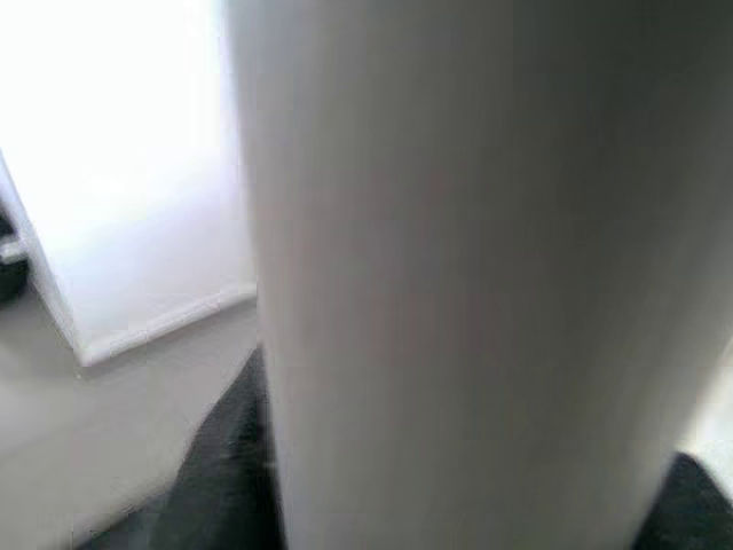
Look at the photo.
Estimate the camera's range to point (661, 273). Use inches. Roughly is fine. It's about 2 inches away.
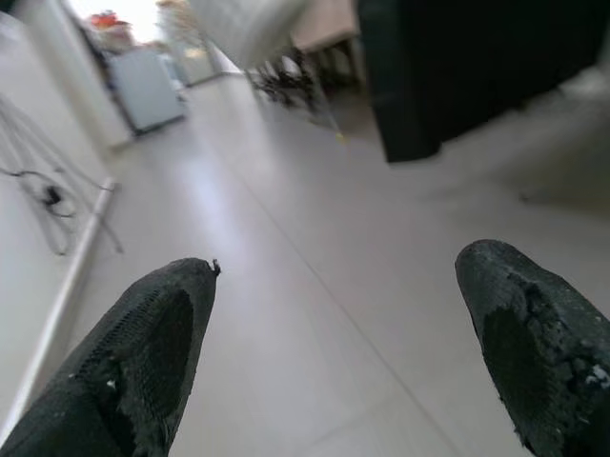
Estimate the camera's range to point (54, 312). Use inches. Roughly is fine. It's about 41 inches away.
